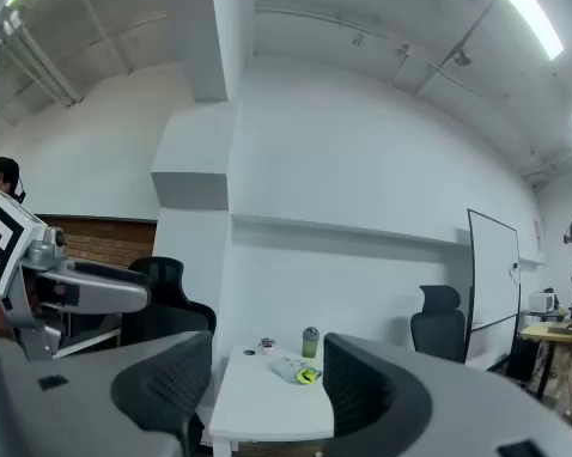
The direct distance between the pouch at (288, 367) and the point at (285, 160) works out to 107.6 centimeters.
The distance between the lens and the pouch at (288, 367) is 59.8 centimeters.
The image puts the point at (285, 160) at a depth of 107.6 centimeters.
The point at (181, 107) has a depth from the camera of 88.8 centimeters.
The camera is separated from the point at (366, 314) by 106.7 centimeters.
